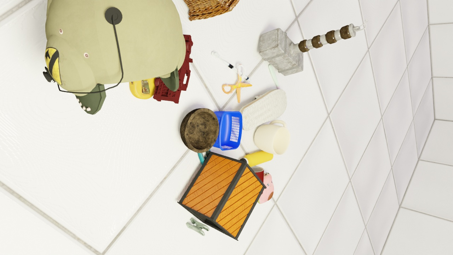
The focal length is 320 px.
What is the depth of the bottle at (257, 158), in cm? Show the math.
Edge pixels: (246, 162), (272, 154)
Physical size across the view ≈ 9.5 cm
Apparent size = √((272 − 246)² + (162 − 154)²) = 27 px
Distance from the camera = focal length × physical size / apparent size = 320 × 9.5 / 27 = 112.6 cm
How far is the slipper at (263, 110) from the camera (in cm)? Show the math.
Edge pixels: (242, 119), (286, 99)
Physical size across the view ≈ 16.3 cm
Apparent size = √((286 − 242)² + (119 − 99)²) = 48 px
Distance from the camera = focal length × physical size / apparent size = 320 × 16.3 / 48 = 108.7 cm
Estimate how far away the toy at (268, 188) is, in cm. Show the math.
Edge pixels: (267, 172), (261, 204)
Physical size across the view ≈ 11.4 cm
Apparent size = √((267 − 261)² + (204 − 172)²) = 33 px
Distance from the camera = focal length × physical size / apparent size = 320 × 11.4 / 33 = 110.5 cm
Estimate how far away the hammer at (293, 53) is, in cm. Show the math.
Edge pixels: (260, 35), (363, 28)
Physical size across the view ≈ 32.2 cm
Apparent size = √((363 − 260)² + (35 − 28)²) = 103 px
Distance from the camera = focal length × physical size / apparent size = 320 × 32.2 / 103 = 100.0 cm
